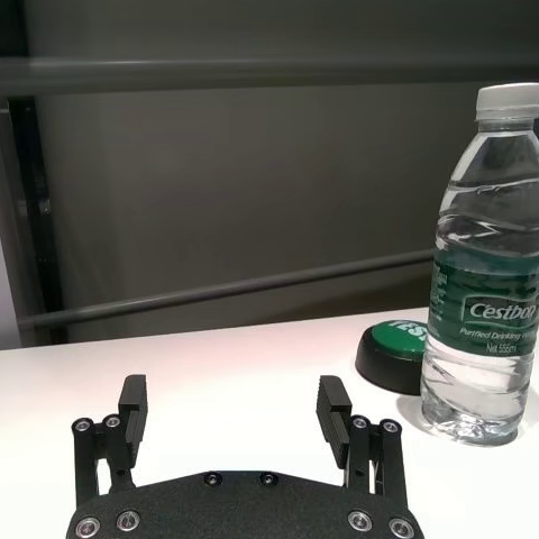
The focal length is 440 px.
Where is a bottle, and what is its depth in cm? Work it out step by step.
Position in the image: (496, 221)
Endpoints: (463, 441), (517, 84)
Span in pixels = √((517 − 463)² + (441 − 84)²) = 361 px
Physical span ≈ 21.6 cm
Distance = focal length × physical span ÷ span in pixels = 440 × 21.6 ÷ 361 = 26.3 cm
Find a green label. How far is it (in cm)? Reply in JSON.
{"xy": [484, 314], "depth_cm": 25.6}
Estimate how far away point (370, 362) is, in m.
0.362
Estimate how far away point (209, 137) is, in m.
0.851
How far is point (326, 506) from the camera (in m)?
0.096
